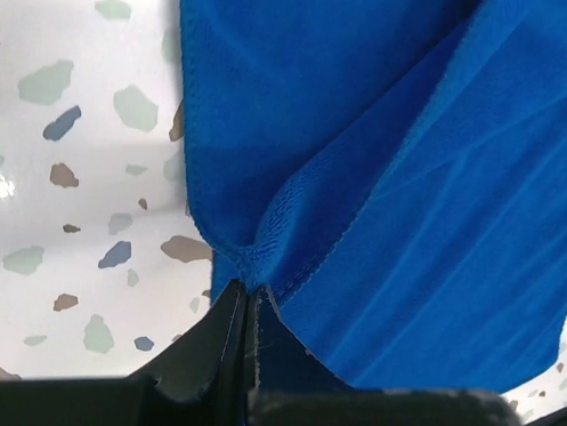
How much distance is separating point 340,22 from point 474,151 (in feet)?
0.355

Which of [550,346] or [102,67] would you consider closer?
[102,67]

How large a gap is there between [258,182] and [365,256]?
7.8cm

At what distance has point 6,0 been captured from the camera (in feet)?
0.457

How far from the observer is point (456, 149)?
0.229 m

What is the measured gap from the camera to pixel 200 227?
0.192m

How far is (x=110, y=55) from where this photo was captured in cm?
15.7

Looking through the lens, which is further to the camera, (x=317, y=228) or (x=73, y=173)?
(x=317, y=228)

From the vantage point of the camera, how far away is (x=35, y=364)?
190 millimetres

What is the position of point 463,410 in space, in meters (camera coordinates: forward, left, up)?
(0.033, -0.013, -0.014)

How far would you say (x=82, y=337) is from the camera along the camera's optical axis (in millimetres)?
194

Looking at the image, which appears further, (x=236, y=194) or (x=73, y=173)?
(x=236, y=194)

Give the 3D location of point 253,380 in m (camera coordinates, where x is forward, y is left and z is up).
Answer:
(0.071, 0.005, -0.027)

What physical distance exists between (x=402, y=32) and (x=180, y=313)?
16.4 cm

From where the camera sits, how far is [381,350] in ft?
0.887

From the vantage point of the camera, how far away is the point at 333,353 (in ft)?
0.836

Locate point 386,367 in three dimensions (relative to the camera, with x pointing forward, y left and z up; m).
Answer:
(0.281, -0.065, -0.097)

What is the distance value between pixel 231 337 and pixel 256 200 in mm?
110

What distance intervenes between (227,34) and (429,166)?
0.121m

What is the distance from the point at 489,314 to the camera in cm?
30.4

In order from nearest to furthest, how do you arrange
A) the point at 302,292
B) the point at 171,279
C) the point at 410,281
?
the point at 171,279, the point at 302,292, the point at 410,281

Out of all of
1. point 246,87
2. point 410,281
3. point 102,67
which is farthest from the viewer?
point 410,281

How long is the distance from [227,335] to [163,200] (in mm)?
104
